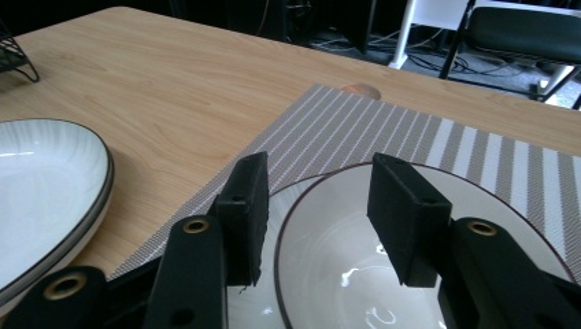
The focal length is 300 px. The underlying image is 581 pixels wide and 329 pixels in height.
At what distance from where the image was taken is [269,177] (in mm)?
253

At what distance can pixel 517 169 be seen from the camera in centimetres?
25.6

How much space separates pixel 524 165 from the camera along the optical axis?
0.853ft

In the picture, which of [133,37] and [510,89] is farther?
[510,89]

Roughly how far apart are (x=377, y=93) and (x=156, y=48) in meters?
0.33

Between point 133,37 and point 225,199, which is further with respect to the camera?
point 133,37

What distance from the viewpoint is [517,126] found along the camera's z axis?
30.2 cm

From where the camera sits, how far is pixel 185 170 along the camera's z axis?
0.26 metres

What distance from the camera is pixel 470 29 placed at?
3.277ft

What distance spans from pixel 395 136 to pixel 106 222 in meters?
0.26

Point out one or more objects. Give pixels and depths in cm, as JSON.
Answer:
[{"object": "small dish", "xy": [356, 267], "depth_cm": 18.1}]

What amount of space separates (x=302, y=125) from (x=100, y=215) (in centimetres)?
19.1

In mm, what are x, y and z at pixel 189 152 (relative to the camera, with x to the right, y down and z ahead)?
(-93, -10, 276)

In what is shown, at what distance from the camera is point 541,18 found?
1.05 meters

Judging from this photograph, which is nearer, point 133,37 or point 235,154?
point 235,154

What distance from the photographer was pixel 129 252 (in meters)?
0.20

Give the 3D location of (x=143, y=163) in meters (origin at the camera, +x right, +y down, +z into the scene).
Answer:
(-0.132, 0.000, 0.267)

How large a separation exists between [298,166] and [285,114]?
0.08 meters
